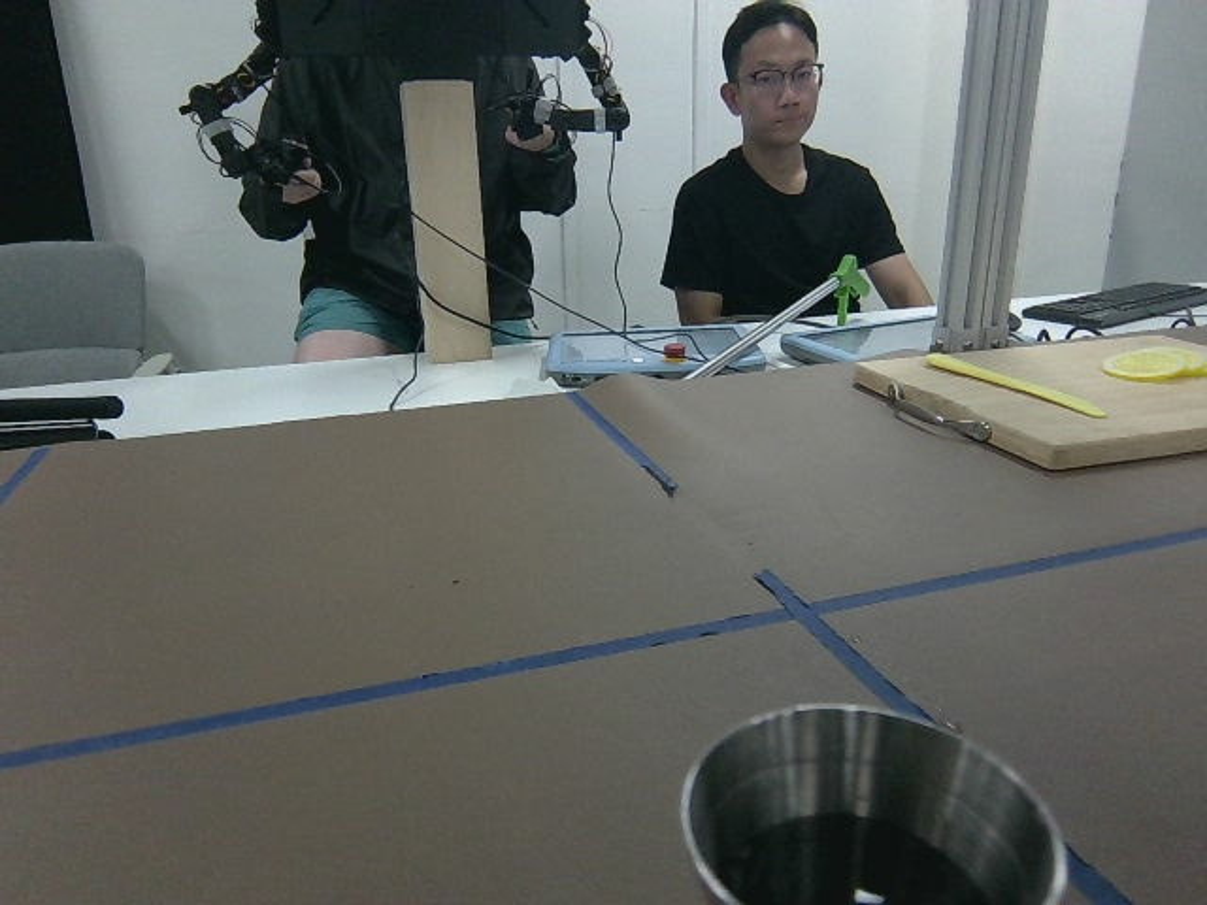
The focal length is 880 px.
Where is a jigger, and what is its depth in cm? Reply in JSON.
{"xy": [874, 811], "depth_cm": 18.2}
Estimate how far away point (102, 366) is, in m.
2.036
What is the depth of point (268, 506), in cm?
53.1
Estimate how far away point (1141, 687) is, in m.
0.336
